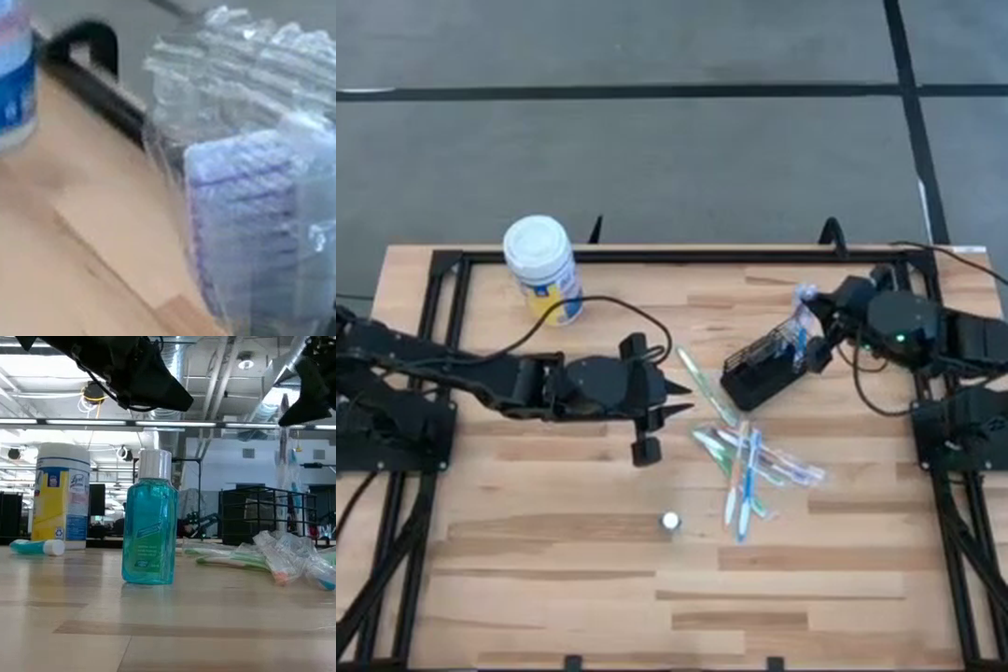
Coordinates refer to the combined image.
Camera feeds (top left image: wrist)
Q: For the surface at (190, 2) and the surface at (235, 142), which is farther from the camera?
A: the surface at (190, 2)
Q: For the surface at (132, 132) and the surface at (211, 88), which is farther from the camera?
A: the surface at (132, 132)
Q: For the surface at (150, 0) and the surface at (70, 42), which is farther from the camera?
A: the surface at (150, 0)
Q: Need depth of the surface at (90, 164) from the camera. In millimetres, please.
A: 531 millimeters
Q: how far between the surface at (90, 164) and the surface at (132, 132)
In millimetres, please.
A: 49 millimeters
